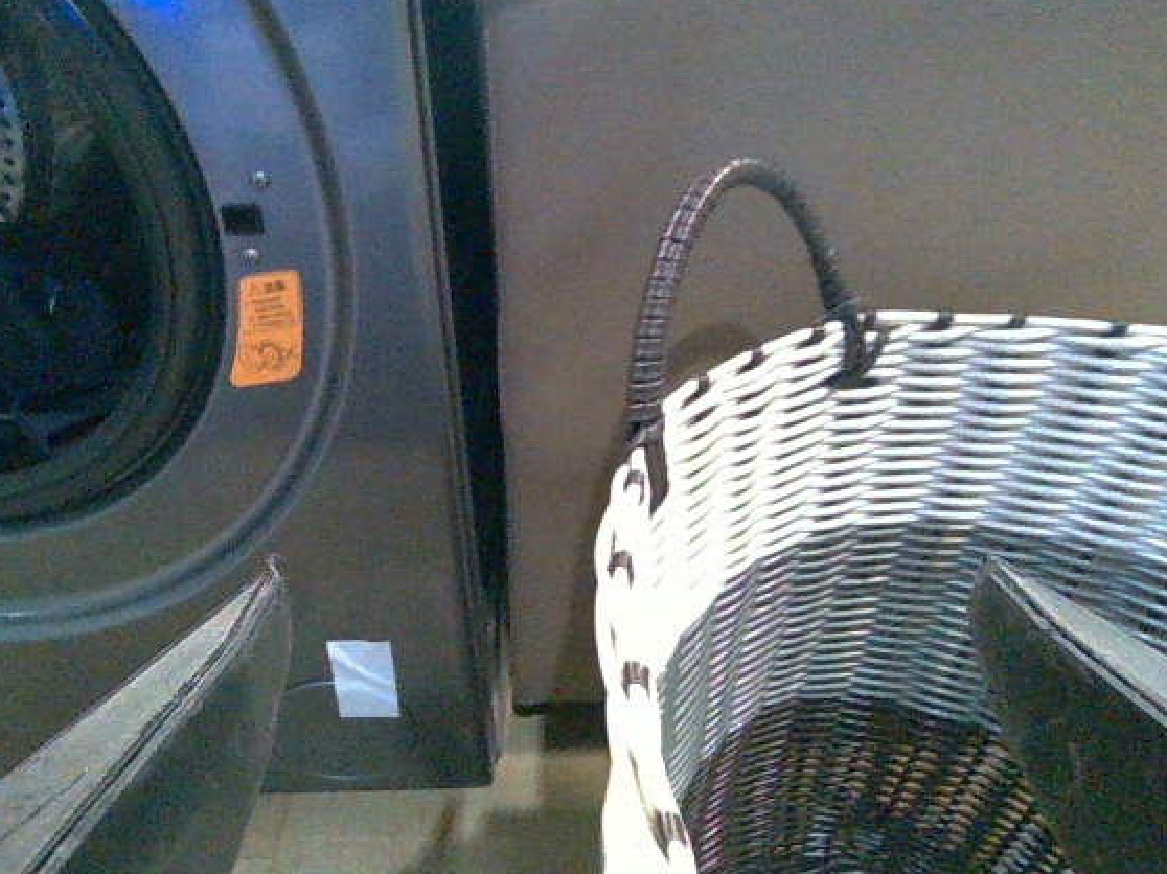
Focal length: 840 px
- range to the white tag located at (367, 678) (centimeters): 52.3
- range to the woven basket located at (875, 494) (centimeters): 41.5
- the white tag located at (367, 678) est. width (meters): 0.042
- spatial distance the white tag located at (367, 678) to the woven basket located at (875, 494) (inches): 12.7
